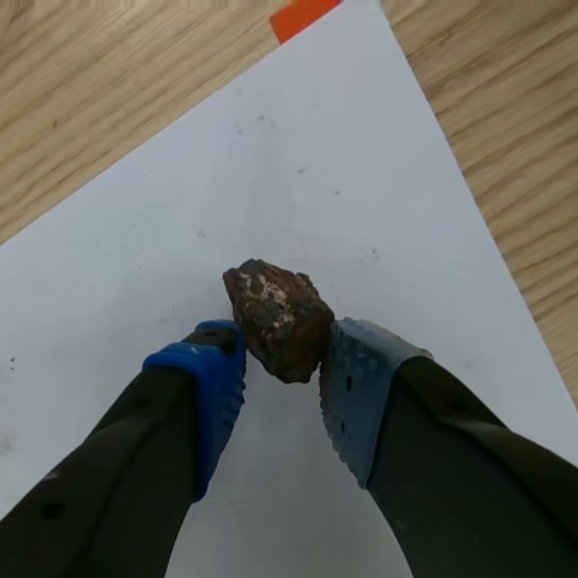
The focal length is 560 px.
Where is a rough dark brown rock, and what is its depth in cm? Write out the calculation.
Pixel: (282, 316)
Edge pixels: (246, 340), (316, 293)
Apparent span = √((316 − 246)² + (340 − 293)²) = 84 px
Actual span ≈ 2.1 cm
Distance = focal length × actual span ÷ apparent span = 560 × 2.1 ÷ 84 = 14.0 cm
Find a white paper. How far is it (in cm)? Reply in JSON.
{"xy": [313, 168], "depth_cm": 12.7}
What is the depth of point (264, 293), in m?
0.135
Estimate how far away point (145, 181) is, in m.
0.126
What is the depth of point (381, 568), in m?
0.163
